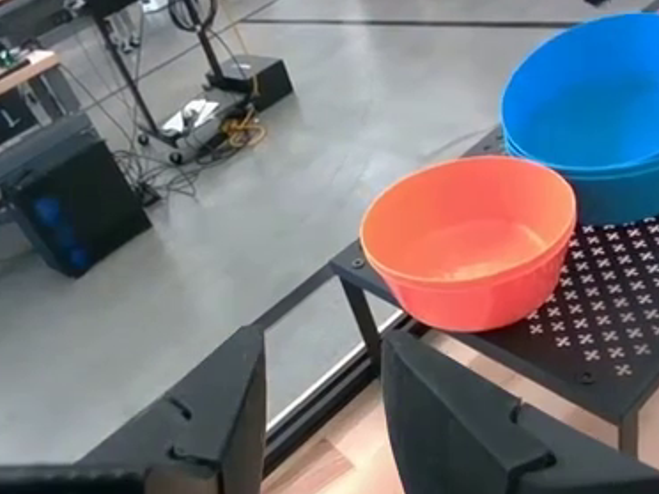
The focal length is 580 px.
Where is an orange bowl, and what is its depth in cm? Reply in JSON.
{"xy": [470, 223], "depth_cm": 38.0}
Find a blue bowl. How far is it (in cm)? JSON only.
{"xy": [615, 89], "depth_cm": 38.9}
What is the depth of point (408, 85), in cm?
300.2
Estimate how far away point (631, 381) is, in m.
0.270
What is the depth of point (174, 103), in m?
3.538
